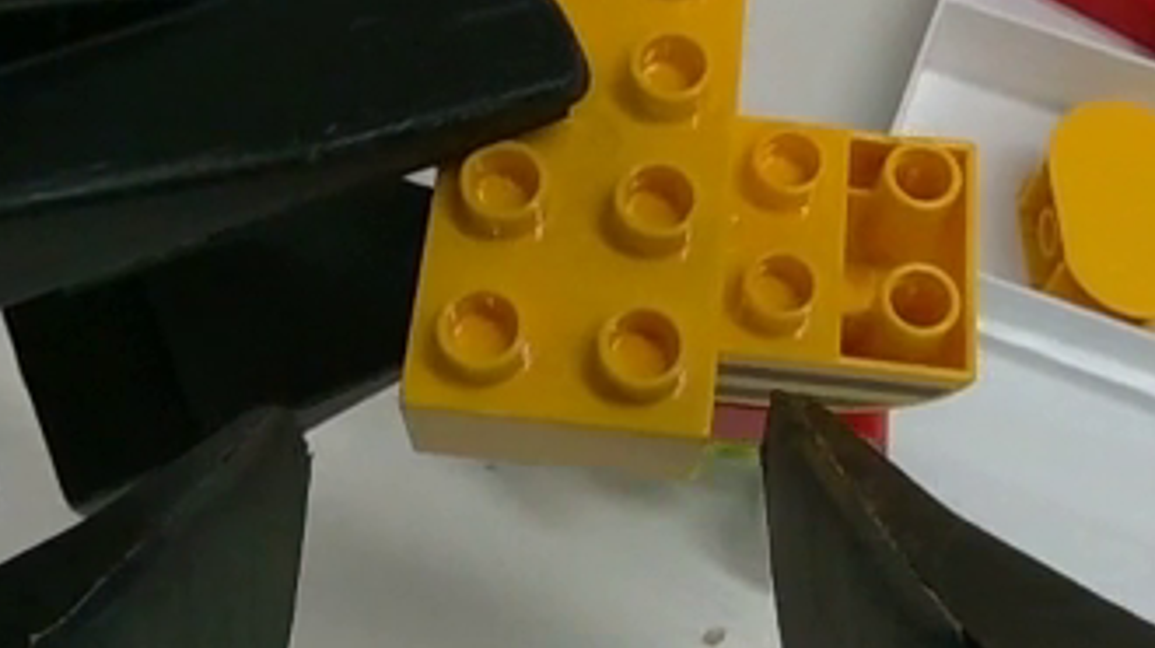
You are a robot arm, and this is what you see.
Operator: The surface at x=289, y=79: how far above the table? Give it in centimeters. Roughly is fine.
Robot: Its height is 23 cm.
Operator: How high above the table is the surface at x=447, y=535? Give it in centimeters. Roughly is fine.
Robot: Its height is 0 cm.
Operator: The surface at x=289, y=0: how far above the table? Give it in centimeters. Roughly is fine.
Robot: It's 23 cm up.
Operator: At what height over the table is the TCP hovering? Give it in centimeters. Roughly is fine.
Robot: The tips are 20 cm up.
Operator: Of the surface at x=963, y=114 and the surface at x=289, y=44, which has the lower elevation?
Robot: It's the surface at x=963, y=114.
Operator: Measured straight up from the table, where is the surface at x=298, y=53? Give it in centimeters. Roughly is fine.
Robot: Its height is 23 cm.
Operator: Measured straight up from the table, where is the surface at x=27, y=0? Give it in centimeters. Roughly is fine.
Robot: It's 24 cm up.
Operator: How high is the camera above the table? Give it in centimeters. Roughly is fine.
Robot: It's 35 cm up.
